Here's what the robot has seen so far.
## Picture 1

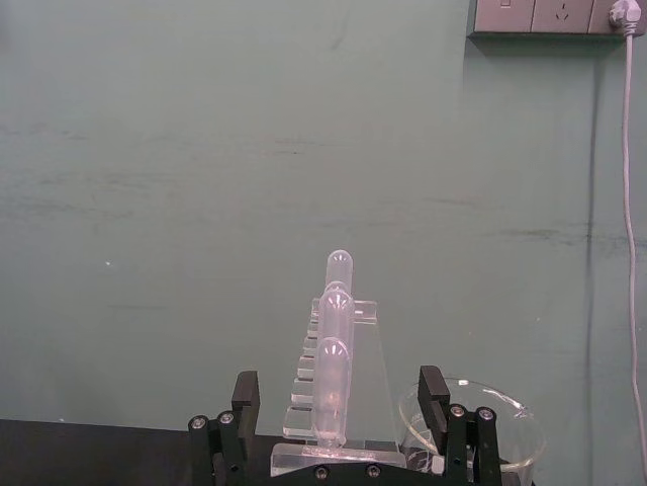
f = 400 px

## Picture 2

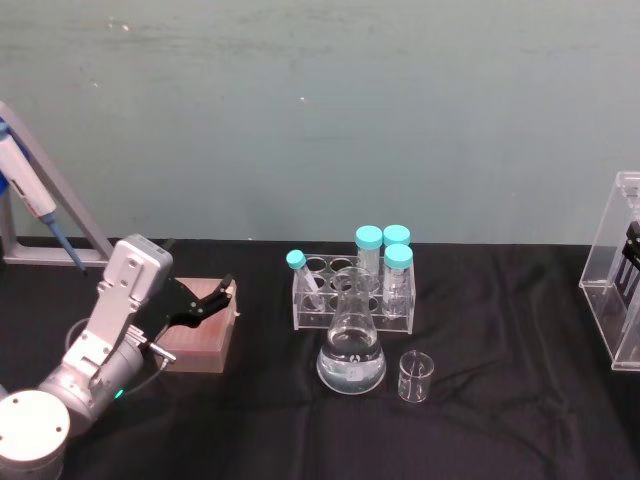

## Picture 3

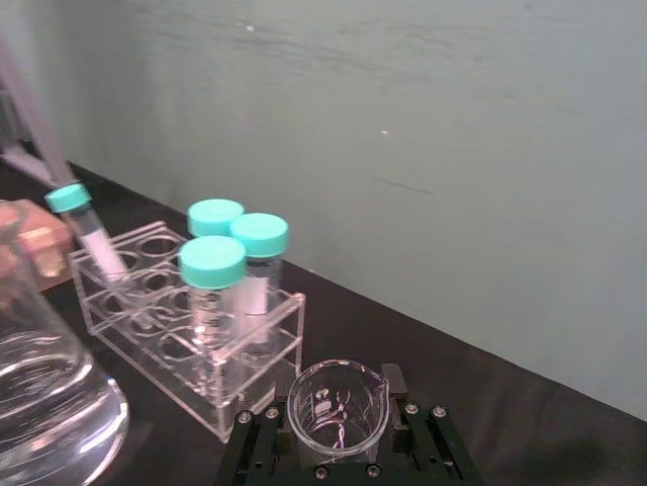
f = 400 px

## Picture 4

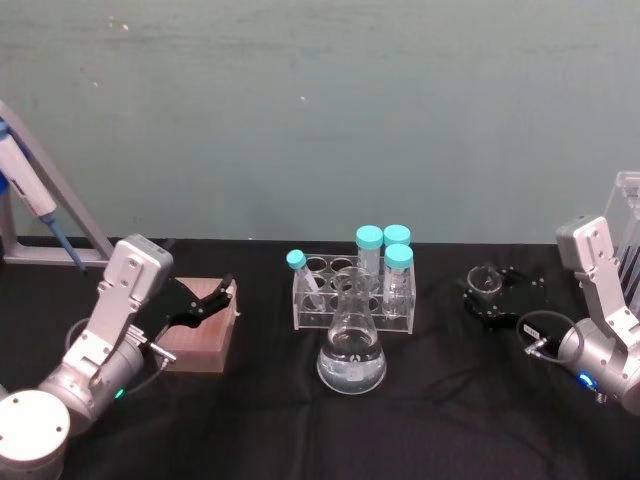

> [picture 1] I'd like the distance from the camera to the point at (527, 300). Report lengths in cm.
approximately 72.5 cm
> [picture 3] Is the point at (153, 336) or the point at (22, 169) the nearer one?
the point at (153, 336)
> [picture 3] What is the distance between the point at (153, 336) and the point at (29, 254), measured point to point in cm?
approximately 14.0 cm
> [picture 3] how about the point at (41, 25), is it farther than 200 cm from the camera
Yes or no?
no
